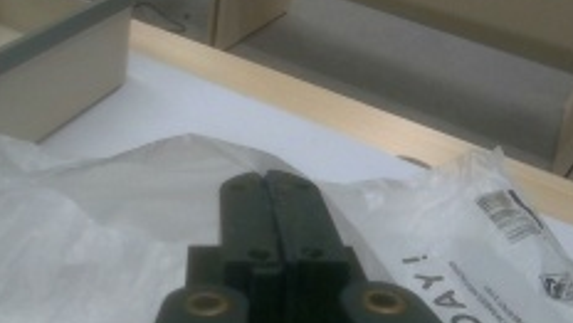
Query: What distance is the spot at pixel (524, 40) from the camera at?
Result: It's 154.4 centimeters away.
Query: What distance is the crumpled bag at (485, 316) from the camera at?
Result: It's 30.2 centimeters away.
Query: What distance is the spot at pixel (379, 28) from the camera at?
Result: It's 244.9 centimeters away.
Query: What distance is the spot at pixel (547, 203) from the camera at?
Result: It's 46.7 centimeters away.
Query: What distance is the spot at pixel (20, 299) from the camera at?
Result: It's 26.2 centimeters away.
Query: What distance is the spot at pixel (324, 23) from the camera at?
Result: It's 239.4 centimeters away.
